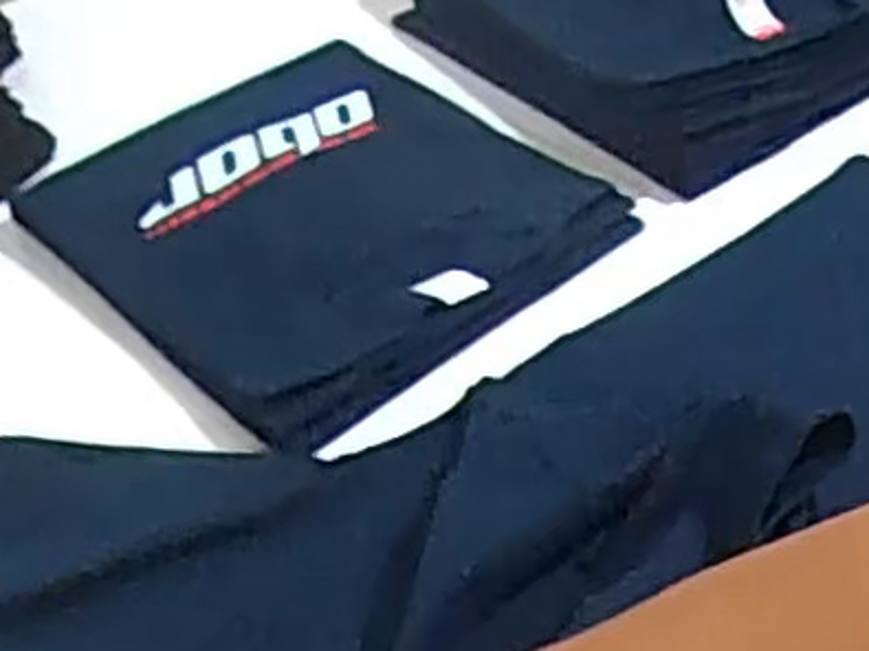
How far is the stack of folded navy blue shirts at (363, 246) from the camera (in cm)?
94.9
